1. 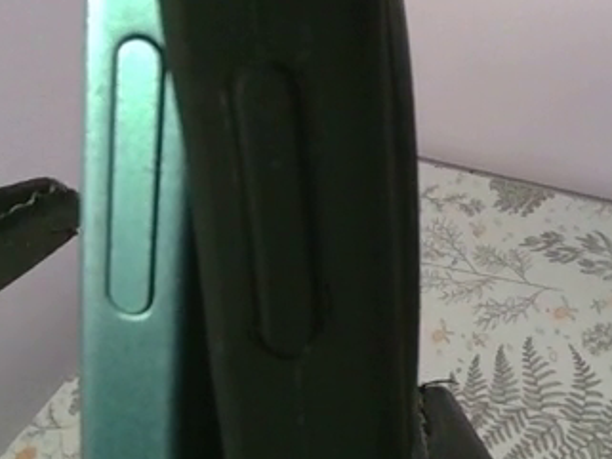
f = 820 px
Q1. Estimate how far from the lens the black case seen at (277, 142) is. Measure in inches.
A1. 1.7 inches

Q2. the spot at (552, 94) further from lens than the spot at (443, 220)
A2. no

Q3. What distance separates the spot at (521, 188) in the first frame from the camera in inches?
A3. 25.2 inches

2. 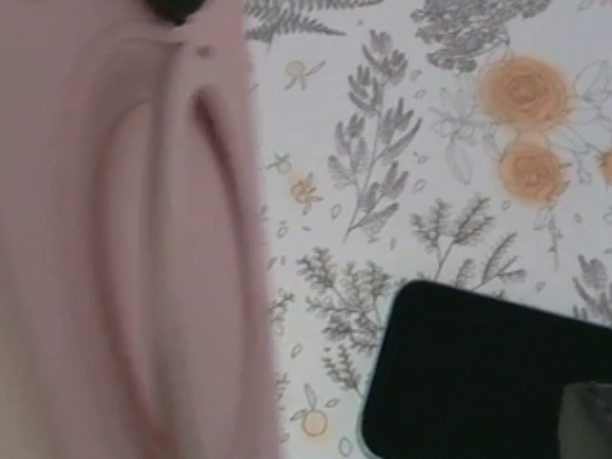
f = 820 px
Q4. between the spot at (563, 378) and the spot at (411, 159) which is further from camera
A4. the spot at (411, 159)

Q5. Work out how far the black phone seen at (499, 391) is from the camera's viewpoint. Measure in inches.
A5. 11.7 inches

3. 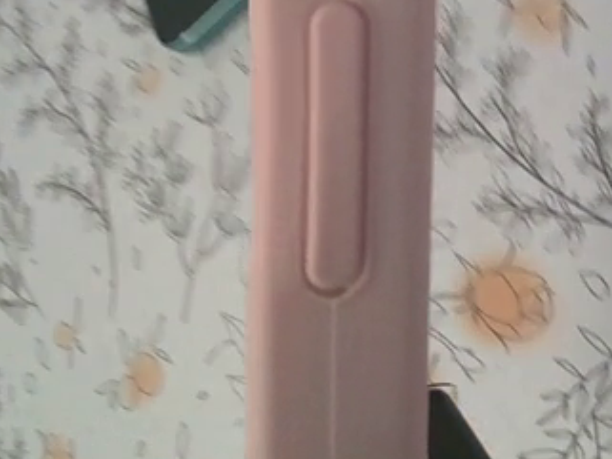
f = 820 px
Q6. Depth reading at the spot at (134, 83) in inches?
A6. 10.7 inches

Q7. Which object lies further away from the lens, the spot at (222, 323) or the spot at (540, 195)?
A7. the spot at (222, 323)

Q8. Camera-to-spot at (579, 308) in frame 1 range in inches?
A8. 21.5 inches

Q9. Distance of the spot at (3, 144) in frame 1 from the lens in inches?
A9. 28.4 inches

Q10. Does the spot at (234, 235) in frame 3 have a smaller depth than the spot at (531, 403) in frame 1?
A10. yes

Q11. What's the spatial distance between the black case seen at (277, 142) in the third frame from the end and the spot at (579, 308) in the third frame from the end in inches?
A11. 21.2 inches

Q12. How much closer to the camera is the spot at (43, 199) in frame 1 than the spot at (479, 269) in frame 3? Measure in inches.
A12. 2.6 inches

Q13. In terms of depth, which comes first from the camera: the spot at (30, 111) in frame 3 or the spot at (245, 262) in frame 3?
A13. the spot at (245, 262) in frame 3

